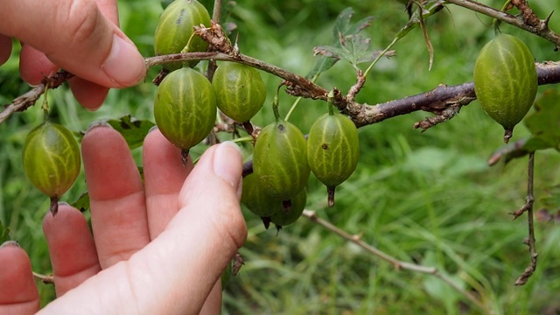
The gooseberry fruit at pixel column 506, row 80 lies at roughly 0.276 m from the camera.
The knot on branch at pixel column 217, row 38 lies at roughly 0.283 m from the camera.
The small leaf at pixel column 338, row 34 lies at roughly 0.345 m from the camera.
